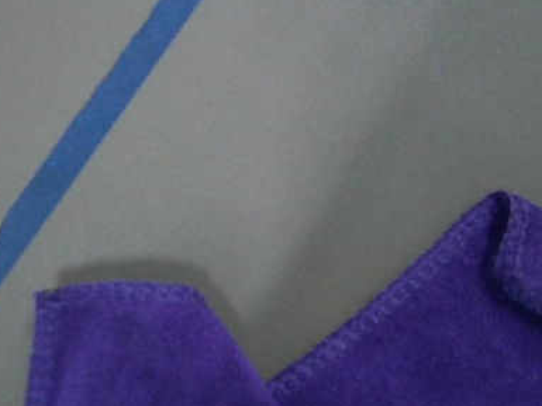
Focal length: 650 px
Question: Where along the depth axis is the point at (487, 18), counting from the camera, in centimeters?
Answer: roughly 22.4 cm

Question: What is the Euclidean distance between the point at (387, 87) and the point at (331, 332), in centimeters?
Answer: roughly 8.4 cm

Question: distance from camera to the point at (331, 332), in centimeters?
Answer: roughly 21.2 cm

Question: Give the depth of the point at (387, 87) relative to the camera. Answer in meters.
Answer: roughly 0.219 m

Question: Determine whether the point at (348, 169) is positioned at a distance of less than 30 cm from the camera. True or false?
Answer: true

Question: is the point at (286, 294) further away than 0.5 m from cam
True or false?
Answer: false

